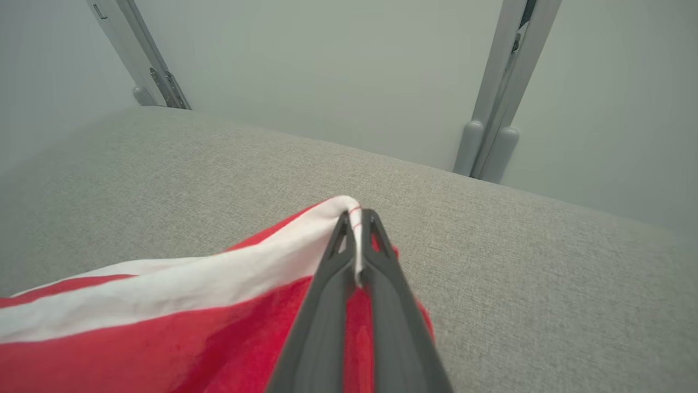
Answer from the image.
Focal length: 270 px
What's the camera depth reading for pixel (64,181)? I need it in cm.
30.9cm or so.
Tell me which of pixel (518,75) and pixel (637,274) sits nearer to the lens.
Closer: pixel (637,274)
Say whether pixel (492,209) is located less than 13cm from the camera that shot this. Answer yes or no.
no
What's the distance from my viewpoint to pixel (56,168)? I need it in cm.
Pixel (56,168) sits about 33.6cm away.
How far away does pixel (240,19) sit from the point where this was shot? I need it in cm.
Approximately 64.7cm.
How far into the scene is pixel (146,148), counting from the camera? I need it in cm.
Roughly 34.5cm.
